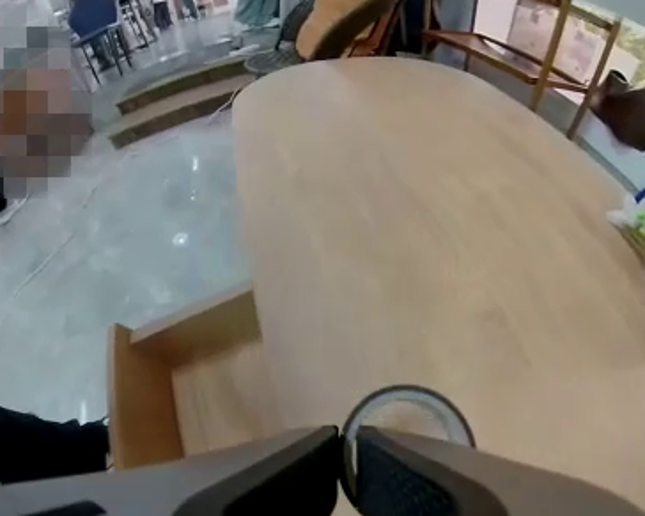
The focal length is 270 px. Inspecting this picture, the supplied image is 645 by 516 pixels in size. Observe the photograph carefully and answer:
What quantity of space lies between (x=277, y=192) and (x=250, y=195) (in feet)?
0.090

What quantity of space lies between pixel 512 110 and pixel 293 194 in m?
0.423

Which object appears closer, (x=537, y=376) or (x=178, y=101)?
(x=537, y=376)

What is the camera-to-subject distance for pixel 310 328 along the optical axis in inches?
7.00

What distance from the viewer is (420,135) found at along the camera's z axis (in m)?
0.319

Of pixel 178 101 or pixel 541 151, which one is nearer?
pixel 541 151

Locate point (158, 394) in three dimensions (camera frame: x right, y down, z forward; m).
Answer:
(-0.188, 0.145, 0.253)

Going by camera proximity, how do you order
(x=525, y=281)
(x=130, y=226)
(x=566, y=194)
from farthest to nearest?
(x=130, y=226) > (x=566, y=194) > (x=525, y=281)

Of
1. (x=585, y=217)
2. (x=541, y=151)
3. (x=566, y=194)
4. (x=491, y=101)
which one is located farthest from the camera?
(x=491, y=101)

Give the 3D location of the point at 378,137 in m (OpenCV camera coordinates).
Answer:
(0.066, -0.151, 0.319)

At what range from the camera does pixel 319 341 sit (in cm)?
17.2

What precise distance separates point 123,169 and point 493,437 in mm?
1768

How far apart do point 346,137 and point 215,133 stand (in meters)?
1.281

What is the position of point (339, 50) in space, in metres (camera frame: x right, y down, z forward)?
(0.033, -0.558, 0.641)

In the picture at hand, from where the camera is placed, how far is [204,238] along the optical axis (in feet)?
2.886

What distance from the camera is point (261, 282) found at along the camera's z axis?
0.674 ft

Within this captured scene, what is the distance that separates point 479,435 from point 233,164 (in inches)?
48.54

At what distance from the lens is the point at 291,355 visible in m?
0.168

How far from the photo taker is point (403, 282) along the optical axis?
0.192 m

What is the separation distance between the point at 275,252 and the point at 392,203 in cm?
11.6

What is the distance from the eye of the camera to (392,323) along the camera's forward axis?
0.173m

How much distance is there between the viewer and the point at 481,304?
0.174 meters

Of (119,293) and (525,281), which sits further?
(119,293)
